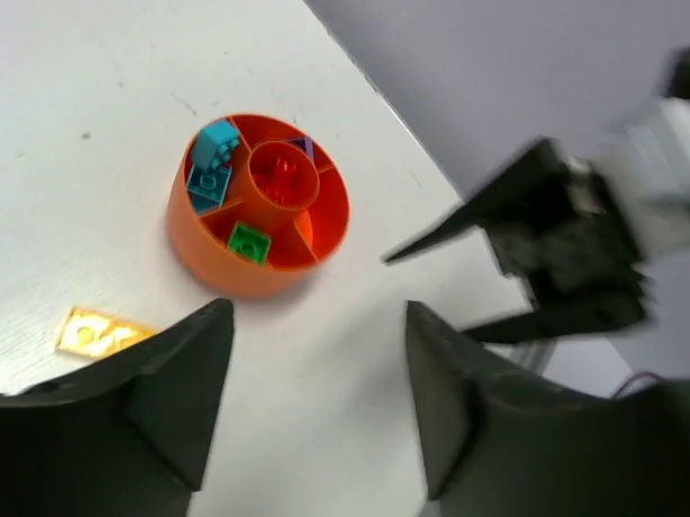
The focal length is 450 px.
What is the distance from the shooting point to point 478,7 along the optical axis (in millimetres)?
564

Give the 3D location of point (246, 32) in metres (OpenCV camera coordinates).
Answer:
(-0.123, -0.284, 0.549)

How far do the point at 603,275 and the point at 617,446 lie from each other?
21.3 centimetres

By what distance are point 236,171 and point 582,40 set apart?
43.6 cm

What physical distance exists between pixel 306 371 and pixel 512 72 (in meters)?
0.46

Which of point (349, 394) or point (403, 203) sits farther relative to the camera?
point (403, 203)

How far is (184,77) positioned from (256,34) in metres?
0.14

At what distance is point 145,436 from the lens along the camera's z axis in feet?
0.27

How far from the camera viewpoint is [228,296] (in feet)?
1.34

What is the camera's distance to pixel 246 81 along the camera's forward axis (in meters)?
0.52

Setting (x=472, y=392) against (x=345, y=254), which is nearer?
(x=472, y=392)

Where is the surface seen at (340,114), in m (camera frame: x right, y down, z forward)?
(-0.006, -0.190, 0.584)

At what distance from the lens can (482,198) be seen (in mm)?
257

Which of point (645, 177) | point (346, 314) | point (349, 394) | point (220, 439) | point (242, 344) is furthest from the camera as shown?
point (346, 314)

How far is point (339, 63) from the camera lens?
0.62 m

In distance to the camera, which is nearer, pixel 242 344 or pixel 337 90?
pixel 242 344

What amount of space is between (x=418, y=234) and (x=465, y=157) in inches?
7.14

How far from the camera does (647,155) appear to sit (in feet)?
0.58

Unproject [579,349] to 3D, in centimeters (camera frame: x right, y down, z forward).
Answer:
(34.9, 13.5, 66.3)

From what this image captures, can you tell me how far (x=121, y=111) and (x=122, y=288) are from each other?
0.18 m

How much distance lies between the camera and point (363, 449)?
42.9cm

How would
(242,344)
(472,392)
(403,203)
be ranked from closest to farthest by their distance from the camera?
(472,392)
(242,344)
(403,203)

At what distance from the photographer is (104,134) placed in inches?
15.95
